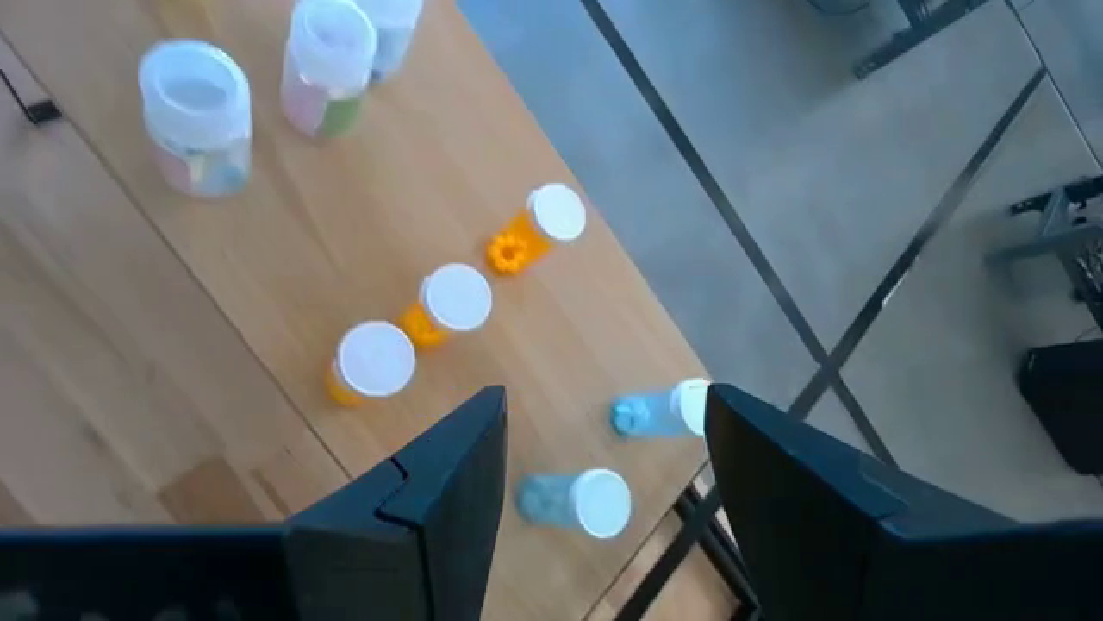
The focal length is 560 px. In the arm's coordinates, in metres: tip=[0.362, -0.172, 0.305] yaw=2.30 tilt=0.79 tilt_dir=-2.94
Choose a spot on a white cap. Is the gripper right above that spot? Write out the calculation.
White cap: pixel (376, 361)
Spot straight below the gripper: (416, 448)
Error right in the image ≈ -0.030 m
Error up in the image ≈ 0.024 m
Image right, in the arm's axes = (cos(yaw), sin(yaw)) = (cos(2.30), sin(2.30)) = (-0.666, 0.746)
Image up, in the arm's axes = (-sin(yaw), cos(yaw)) = (-0.746, -0.666)
Move = error right × image right + error up × image up = -0.030 × (-0.666, 0.746) + 0.024 × (-0.746, -0.666) = (0.002, -0.038) m
Goal = tip + move = (0.362, -0.172) + (0.002, -0.038) = (0.364, -0.210) m
Distance to move = √(0.002² + (-0.038)²) = 0.038 m
Lined up (within 0.02 m)? 0.038 ≥ 0.02, so no
